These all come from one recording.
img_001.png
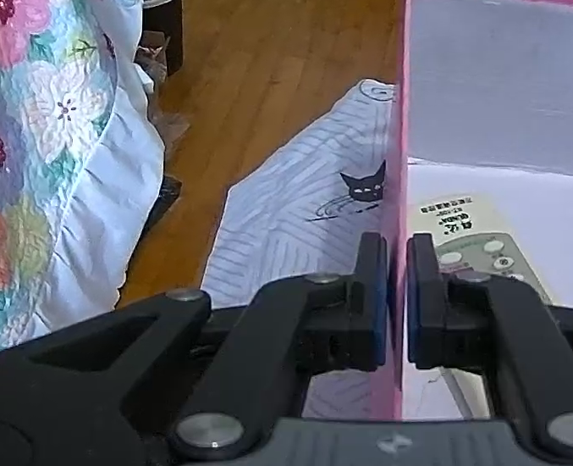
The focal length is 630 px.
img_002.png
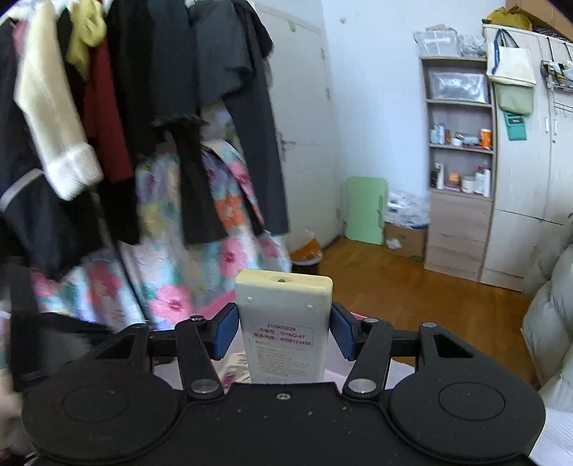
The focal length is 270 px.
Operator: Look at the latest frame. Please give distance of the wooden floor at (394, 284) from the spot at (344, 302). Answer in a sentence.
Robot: A string stretched from the wooden floor at (394, 284) to the spot at (344, 302) would measure 404 mm.
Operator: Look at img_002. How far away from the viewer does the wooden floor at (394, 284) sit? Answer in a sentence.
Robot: Relative to the camera, the wooden floor at (394, 284) sits at a depth of 1704 mm.
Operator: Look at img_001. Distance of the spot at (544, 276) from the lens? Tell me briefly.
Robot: The depth of the spot at (544, 276) is 262 mm.
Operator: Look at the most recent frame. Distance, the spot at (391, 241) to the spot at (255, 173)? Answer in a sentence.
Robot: A string stretched from the spot at (391, 241) to the spot at (255, 173) would measure 1504 mm.
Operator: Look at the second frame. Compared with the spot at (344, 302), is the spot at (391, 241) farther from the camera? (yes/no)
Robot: Yes.
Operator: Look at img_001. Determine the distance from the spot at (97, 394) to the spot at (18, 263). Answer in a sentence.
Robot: The segment joining the spot at (97, 394) and the spot at (18, 263) has a length of 846 mm.
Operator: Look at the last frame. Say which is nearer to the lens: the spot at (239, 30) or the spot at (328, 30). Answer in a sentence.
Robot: Looking at the spot at (239, 30) and the spot at (328, 30), what sits nearer the lens is the spot at (239, 30).
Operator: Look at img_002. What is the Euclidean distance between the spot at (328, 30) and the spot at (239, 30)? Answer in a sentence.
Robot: Measured point to point, the spot at (328, 30) and the spot at (239, 30) are 1684 mm apart.
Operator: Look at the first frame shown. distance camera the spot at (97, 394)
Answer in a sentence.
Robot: The estimated depth of the spot at (97, 394) from the camera is 71 mm.
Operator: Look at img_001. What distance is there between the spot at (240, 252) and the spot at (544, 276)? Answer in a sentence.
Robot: Measured in 3D, the distance from the spot at (240, 252) to the spot at (544, 276) is 137 mm.
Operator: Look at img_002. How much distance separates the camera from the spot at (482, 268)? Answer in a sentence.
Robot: The camera sees the spot at (482, 268) at a depth of 1466 mm.
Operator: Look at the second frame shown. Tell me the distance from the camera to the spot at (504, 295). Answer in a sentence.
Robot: The distance between the lens and the spot at (504, 295) is 1325 mm.
